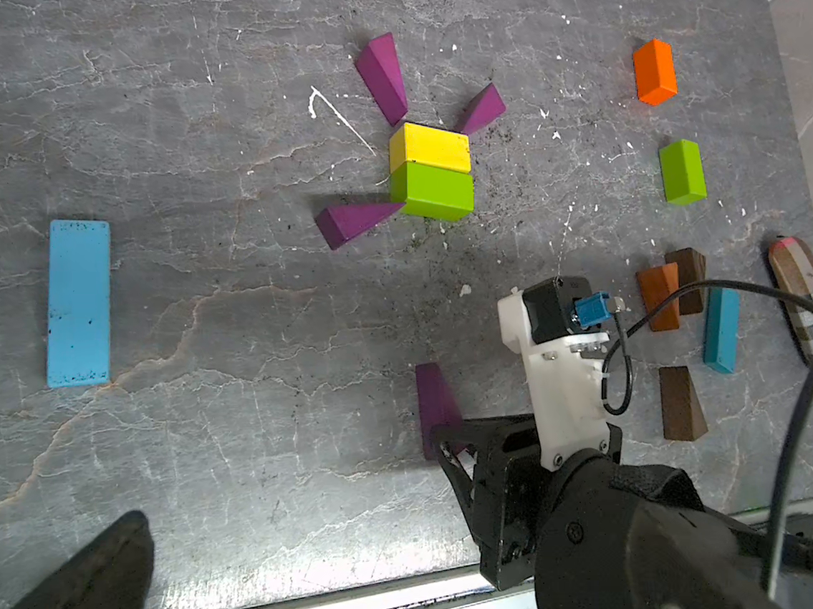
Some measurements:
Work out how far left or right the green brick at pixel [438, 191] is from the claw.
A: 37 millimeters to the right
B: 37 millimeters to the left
A: 37 millimeters to the right
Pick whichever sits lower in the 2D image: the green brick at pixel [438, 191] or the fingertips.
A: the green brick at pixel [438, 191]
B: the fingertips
B: the fingertips
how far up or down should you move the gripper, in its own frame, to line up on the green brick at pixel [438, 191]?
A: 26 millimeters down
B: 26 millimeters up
A: 26 millimeters down
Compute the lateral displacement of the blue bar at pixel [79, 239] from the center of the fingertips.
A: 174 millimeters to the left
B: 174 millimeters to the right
A: 174 millimeters to the left
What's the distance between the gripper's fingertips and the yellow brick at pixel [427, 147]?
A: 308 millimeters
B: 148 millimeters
A: 308 millimeters
